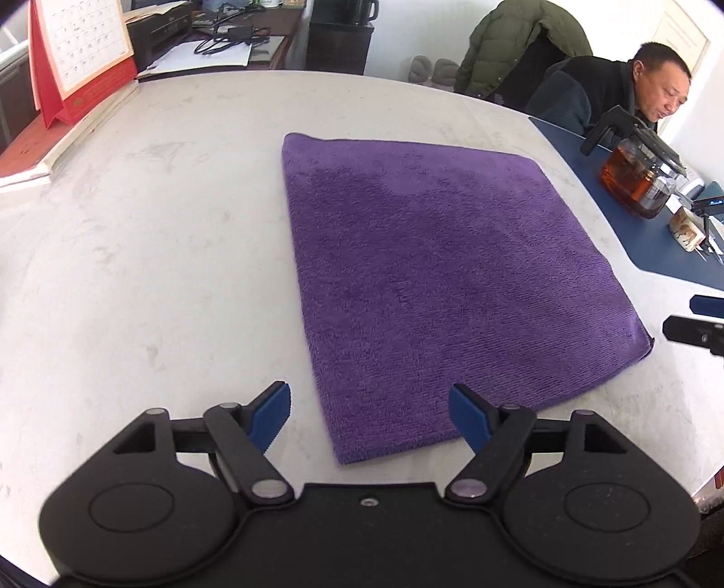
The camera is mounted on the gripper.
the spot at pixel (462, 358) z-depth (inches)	8.6
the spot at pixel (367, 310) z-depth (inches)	8.8
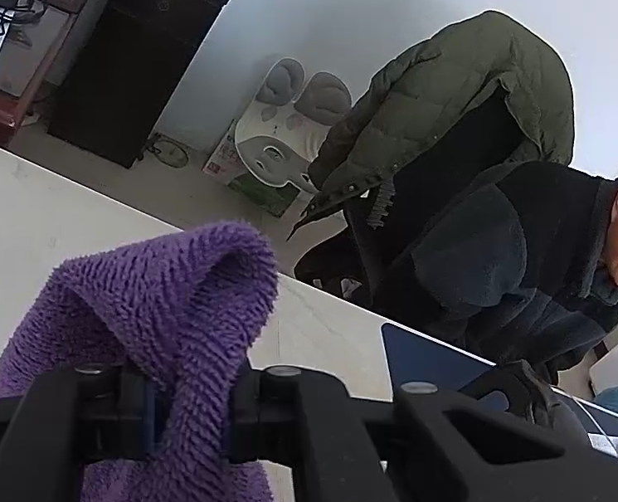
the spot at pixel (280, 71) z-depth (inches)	80.5
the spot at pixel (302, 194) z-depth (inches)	84.1
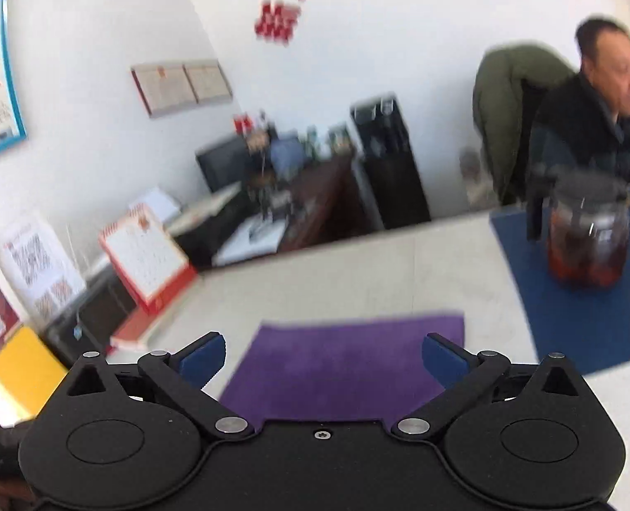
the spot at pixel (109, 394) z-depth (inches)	2.3
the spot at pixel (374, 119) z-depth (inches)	68.3
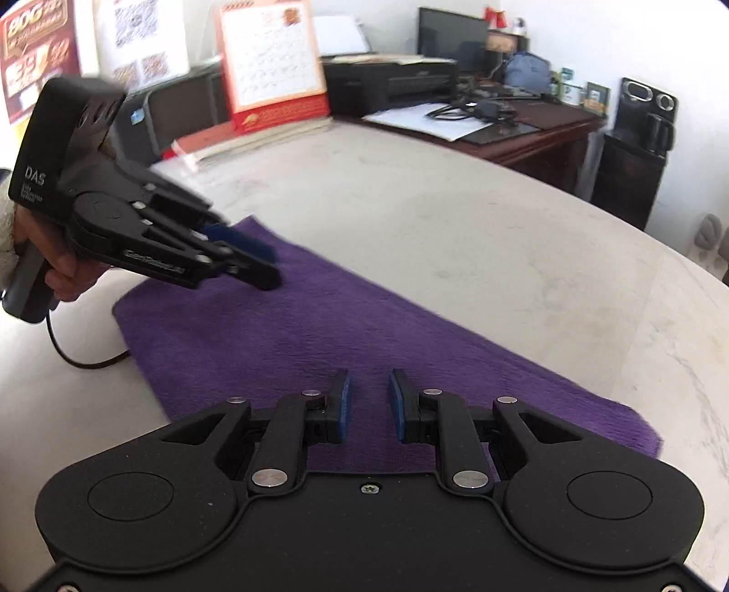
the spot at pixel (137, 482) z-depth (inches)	1.8
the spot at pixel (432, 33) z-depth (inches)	39.4
